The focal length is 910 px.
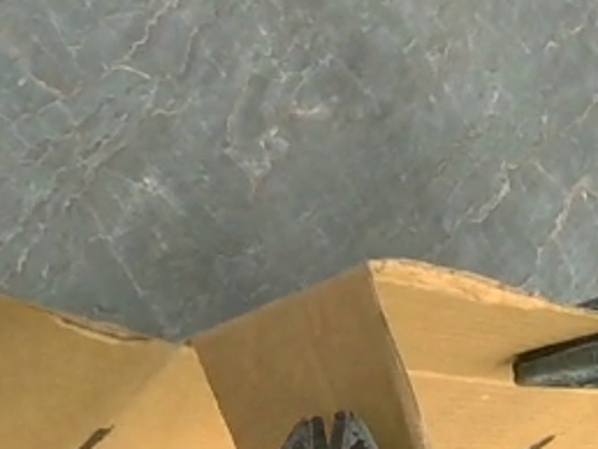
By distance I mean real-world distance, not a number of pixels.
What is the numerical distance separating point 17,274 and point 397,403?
0.536 feet

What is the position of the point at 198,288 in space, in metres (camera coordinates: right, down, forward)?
(-0.034, 0.022, 0.309)

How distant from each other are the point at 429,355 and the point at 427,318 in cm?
2.7

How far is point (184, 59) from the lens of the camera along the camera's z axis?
326 mm

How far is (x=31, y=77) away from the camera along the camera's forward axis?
0.288m

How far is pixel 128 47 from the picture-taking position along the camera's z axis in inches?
12.29

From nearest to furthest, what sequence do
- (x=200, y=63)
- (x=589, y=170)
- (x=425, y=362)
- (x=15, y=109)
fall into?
(x=425, y=362) < (x=15, y=109) < (x=200, y=63) < (x=589, y=170)

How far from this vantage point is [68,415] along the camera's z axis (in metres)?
0.185

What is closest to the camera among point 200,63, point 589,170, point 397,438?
point 397,438

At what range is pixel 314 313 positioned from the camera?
5.98 inches

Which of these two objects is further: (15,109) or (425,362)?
(15,109)

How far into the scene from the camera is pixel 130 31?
1.031 ft

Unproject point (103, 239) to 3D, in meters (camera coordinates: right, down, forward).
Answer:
(-0.062, 0.005, 0.291)

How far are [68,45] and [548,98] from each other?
0.845 feet

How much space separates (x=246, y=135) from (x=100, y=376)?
17.2 centimetres

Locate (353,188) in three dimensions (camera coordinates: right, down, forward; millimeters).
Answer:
(22, -14, 364)

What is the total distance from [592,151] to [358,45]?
0.165 m

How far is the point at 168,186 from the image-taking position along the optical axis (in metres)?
0.310

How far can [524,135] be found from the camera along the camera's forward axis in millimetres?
444

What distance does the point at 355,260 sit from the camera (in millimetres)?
357

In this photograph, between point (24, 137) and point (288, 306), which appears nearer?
point (288, 306)

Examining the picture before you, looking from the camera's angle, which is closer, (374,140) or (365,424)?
(365,424)
